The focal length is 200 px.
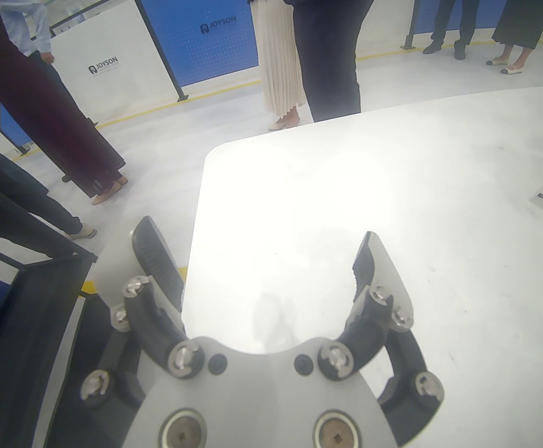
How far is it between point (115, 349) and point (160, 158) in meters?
2.003

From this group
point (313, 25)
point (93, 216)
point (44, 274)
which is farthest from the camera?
point (93, 216)

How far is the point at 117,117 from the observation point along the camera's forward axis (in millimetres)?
2721

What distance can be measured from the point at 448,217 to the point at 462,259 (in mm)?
62

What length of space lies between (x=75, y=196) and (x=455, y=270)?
2402 mm

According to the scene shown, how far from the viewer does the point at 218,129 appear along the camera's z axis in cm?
189.4

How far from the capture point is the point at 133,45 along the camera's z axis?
213.7 centimetres

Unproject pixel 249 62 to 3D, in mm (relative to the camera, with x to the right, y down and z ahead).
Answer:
(-162, -1932, 2349)

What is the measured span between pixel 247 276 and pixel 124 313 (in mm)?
199

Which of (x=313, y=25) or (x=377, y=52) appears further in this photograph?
(x=377, y=52)

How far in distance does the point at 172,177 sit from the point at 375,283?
5.560 ft

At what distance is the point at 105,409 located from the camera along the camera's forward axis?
0.177 ft

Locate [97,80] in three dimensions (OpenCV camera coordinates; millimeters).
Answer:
(-2090, -1807, 2380)

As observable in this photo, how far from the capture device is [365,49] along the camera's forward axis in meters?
2.396

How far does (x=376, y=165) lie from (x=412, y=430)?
1.164 ft

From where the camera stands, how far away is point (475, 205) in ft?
0.841

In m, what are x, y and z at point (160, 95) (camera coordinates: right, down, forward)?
(-1.336, -1.677, 2.569)

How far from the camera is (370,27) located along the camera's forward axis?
2.209 meters

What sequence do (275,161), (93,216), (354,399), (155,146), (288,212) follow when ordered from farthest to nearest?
(155,146) > (93,216) > (275,161) > (288,212) > (354,399)

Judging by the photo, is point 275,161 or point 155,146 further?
point 155,146

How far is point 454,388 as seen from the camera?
161 mm

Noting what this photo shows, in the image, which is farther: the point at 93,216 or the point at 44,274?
the point at 93,216

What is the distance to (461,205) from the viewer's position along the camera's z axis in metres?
0.262
